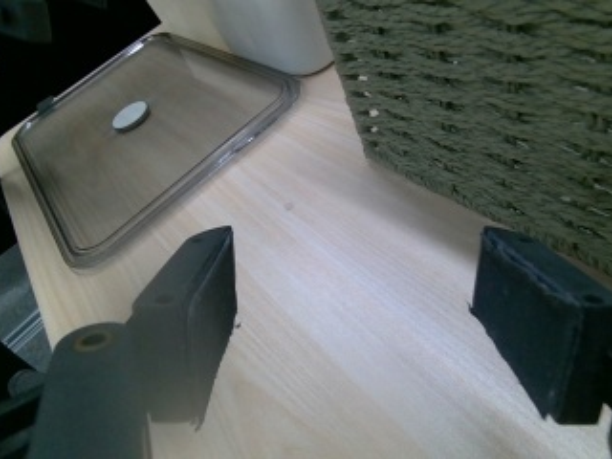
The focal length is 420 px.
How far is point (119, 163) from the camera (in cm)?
33.4
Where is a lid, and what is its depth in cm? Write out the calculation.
Location: (121, 146)
Opposite edges: (40, 207), (232, 55)
Apparent size = √((232 − 40)² + (207 − 55)²) = 245 px
Actual size ≈ 20.6 cm
Depth = focal length × actual size / apparent size = 420 × 20.6 / 245 = 35.3 cm
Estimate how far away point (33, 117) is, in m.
0.457
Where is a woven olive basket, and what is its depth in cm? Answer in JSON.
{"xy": [540, 106], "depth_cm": 12.8}
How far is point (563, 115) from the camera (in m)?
0.124
